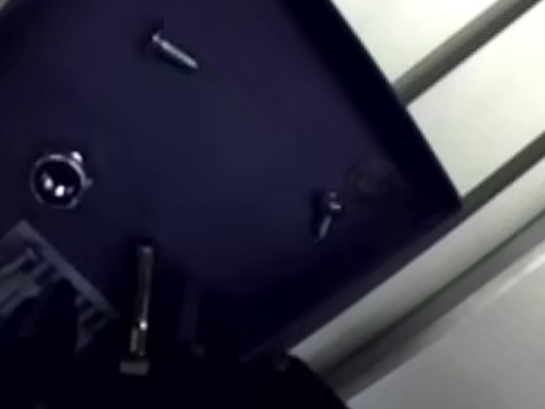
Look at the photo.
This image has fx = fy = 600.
Q: I'd like the distance from the camera to the spot at pixel <512, 135>. In cm, please.
A: 20 cm
Q: How far are the spot at pixel <441, 383> and the spot at pixel <512, 135> from each other? In cm, please.
A: 10 cm
Q: Length of the straight line joining the spot at pixel <206, 288> and the spot at pixel <5, 258>? In cm, please.
A: 7 cm
Q: Which of the spot at pixel <441, 383> and the spot at pixel <220, 19> is at the greater distance from the camera?
A: The spot at pixel <441, 383>
Q: Nearer to camera: the spot at pixel <358, 387>, or the spot at pixel <400, 253>?
A: The spot at pixel <400, 253>
Q: Compute the norm of the vector from the spot at pixel <358, 387> to the spot at pixel <220, 19>. In cm, please.
A: 15 cm
Q: distance from camera to the spot at pixel <5, 258>? In cm, please.
A: 19 cm
Q: Tell me the distance between the camera and the spot at pixel <206, 288>. In cm, please.
A: 20 cm
